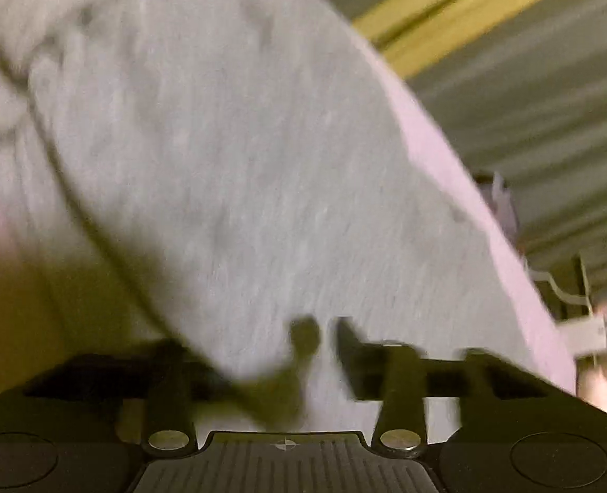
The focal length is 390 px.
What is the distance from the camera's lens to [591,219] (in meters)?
1.170

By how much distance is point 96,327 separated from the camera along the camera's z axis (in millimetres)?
105

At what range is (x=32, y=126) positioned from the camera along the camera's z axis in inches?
3.99

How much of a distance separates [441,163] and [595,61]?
879 millimetres

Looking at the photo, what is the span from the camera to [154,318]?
11.8 centimetres

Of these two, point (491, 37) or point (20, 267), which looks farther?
point (491, 37)

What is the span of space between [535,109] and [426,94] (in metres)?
0.332

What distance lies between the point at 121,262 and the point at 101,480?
0.254ft

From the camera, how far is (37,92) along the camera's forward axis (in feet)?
0.334

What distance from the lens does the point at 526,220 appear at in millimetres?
1272

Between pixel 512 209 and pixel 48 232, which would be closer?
pixel 48 232

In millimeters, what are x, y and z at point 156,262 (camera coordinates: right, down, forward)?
(-47, 5, 120)

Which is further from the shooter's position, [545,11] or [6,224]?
[545,11]

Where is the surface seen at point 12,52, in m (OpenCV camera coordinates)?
(-0.101, -0.067, 0.096)

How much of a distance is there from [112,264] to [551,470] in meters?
0.124

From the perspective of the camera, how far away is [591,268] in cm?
136.1

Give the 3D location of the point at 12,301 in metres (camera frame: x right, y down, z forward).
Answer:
(-0.082, 0.017, 0.089)

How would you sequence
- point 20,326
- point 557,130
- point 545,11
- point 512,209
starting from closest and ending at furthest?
point 20,326 → point 545,11 → point 557,130 → point 512,209

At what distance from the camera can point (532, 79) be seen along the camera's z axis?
33.63 inches

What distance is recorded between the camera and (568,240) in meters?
1.280

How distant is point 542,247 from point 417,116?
1312mm

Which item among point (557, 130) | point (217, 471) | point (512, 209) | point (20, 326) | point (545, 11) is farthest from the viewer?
point (512, 209)

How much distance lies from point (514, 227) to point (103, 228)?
4.338ft
